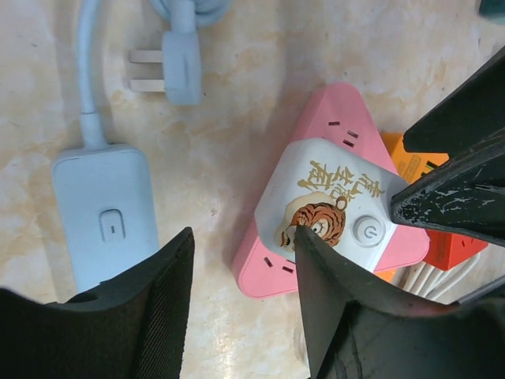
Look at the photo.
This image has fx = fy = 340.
(1) Suppose the light-blue plug at 170,66 is centered in the frame; which way should the camera turn to center the pink triangular power strip at 325,127 instead, right or left?
Solution: Right.
(2) In a horizontally flipped copy of this photo, which side of the white cube socket at 325,205 would the light-blue plug at 170,66 be on: left or right?
Solution: Right.
